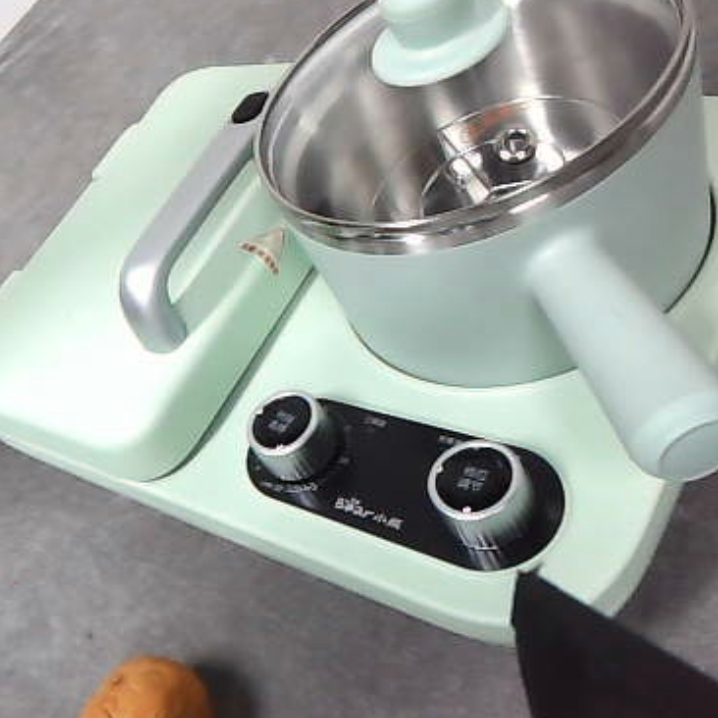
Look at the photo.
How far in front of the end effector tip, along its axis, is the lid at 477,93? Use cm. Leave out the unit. 22.3
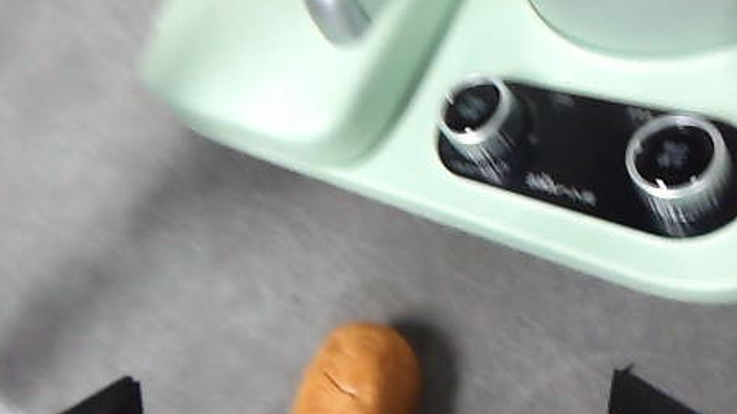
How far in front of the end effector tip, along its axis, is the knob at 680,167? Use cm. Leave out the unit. 14.5
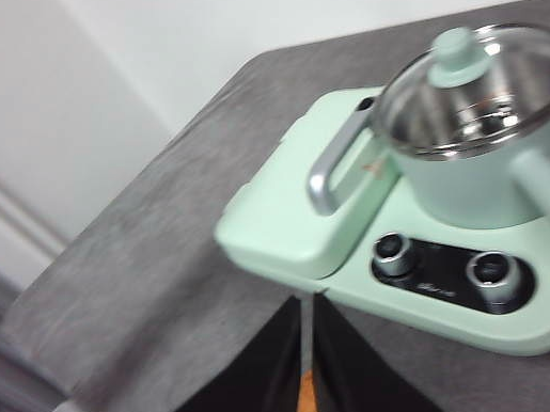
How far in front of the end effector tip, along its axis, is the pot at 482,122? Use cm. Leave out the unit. 24.9
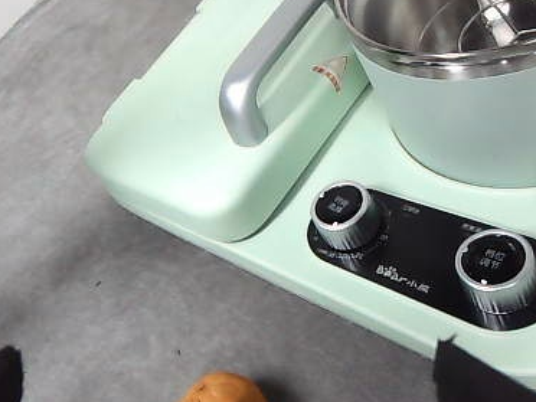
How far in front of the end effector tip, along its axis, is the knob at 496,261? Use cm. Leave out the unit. 15.4
